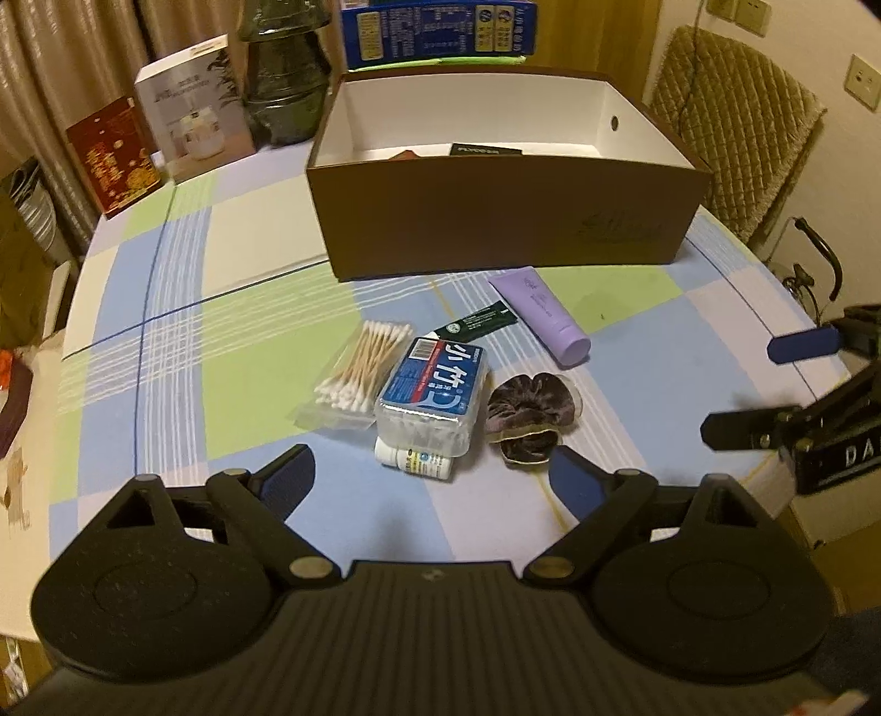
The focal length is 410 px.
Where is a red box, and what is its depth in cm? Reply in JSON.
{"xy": [112, 157], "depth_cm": 39.0}
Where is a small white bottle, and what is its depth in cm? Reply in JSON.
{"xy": [416, 460], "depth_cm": 24.1}
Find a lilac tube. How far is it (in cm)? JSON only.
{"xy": [544, 314], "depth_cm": 30.5}
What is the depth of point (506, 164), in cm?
27.2
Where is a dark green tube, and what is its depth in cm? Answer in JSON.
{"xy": [476, 323], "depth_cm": 31.8}
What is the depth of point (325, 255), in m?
0.39
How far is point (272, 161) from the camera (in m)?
0.50
